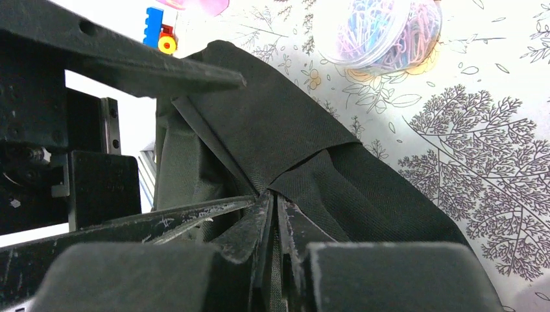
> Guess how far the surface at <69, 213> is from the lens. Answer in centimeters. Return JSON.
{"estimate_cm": 13.7}
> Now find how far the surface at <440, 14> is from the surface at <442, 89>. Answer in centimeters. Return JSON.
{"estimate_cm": 4.6}
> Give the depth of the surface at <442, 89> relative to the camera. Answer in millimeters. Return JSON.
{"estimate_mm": 175}
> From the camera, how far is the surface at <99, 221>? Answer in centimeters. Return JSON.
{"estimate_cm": 14.6}
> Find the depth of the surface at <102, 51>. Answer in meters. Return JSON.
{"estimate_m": 0.126}
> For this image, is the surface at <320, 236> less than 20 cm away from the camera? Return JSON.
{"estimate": true}
